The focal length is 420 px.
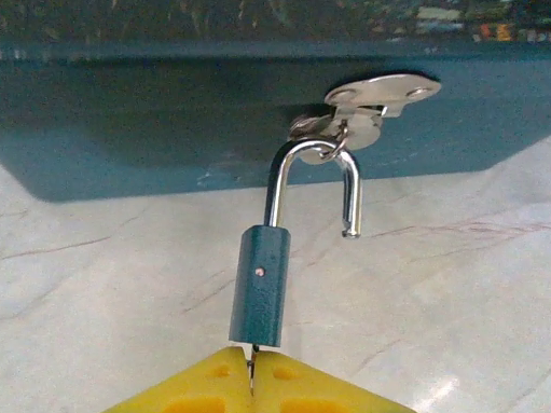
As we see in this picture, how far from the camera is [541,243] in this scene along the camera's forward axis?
0.520 ft

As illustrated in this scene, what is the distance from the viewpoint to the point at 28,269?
0.116 metres

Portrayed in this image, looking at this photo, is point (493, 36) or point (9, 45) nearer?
point (9, 45)

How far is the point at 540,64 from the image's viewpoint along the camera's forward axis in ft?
0.264

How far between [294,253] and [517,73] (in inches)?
3.05

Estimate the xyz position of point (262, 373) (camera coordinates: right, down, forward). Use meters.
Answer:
(-0.002, 0.031, 0.078)

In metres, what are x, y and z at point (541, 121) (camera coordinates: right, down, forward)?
(0.073, -0.023, 0.120)

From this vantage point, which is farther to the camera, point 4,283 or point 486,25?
point 4,283

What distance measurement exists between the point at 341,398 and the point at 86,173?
79mm

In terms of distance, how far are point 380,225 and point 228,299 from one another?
5.7 cm

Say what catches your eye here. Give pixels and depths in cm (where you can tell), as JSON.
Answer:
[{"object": "painted box", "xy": [180, 116]}, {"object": "key", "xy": [256, 359], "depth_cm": 8.4}, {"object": "pale table", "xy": [71, 311], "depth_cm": 11.6}, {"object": "padlock", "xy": [259, 284], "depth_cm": 8.8}, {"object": "metal plate", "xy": [383, 92], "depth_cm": 8.0}]

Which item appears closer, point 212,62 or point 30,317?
point 212,62

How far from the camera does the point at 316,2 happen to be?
7.0 cm

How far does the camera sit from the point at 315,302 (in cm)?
13.3

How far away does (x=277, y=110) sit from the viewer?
0.291ft

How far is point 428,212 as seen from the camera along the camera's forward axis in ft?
0.496

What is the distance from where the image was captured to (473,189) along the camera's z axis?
6.24 inches

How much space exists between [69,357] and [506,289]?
5.60 inches
